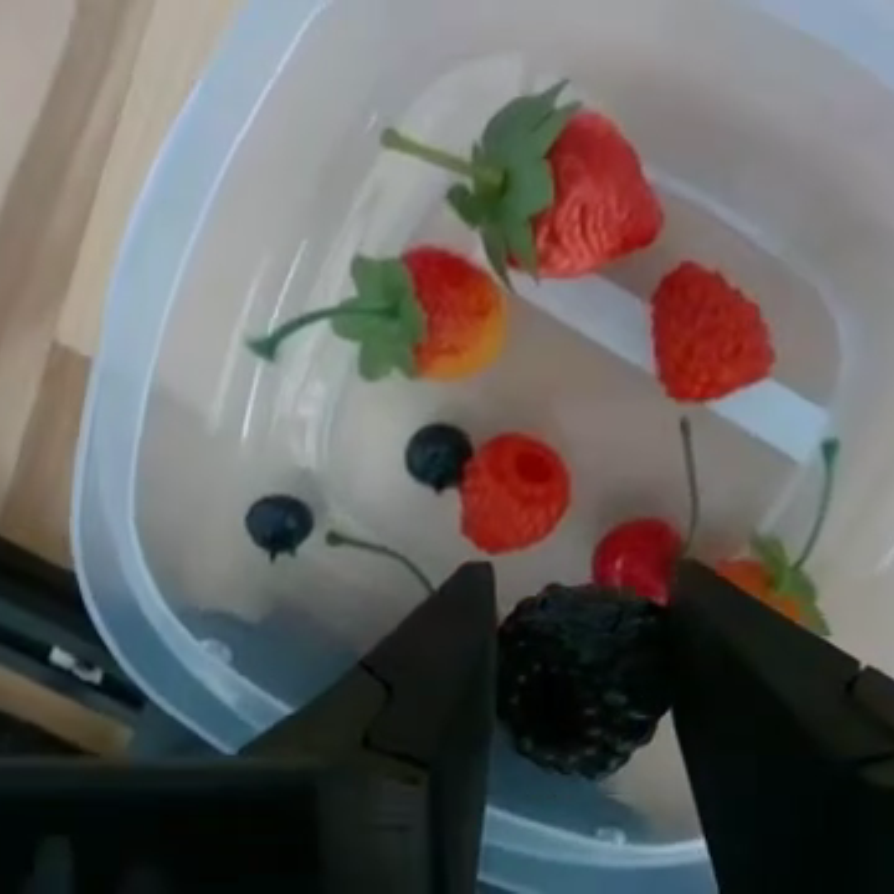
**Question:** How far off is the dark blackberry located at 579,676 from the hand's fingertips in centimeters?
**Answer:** about 2.2 centimeters

